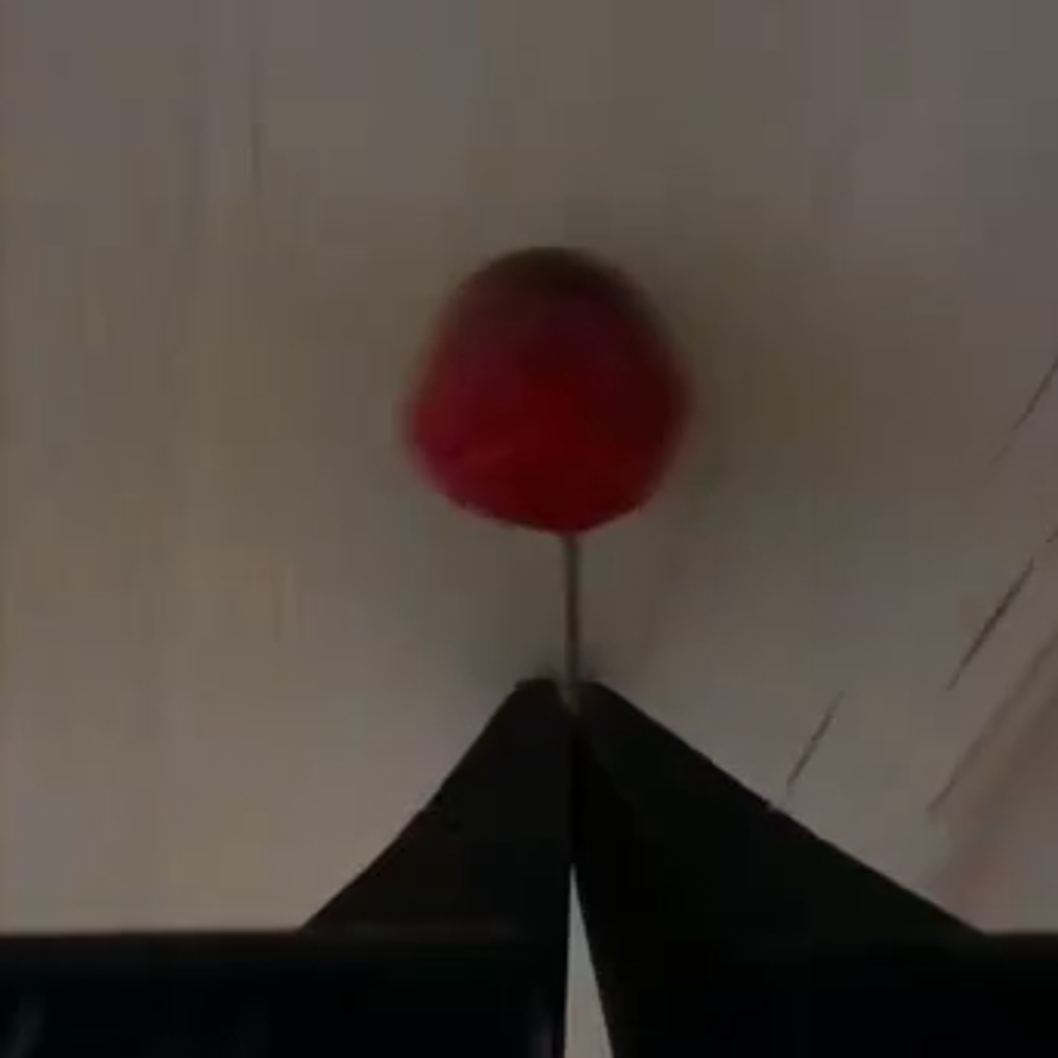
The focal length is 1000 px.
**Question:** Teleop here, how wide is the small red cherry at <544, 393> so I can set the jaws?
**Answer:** From the image, the width of the small red cherry at <544, 393> is estimated at 0.9 in.

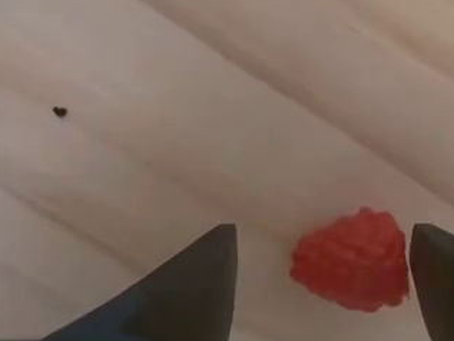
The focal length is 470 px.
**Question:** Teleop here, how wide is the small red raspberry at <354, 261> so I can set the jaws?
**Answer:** From the image, the width of the small red raspberry at <354, 261> is estimated at 1.1 in.

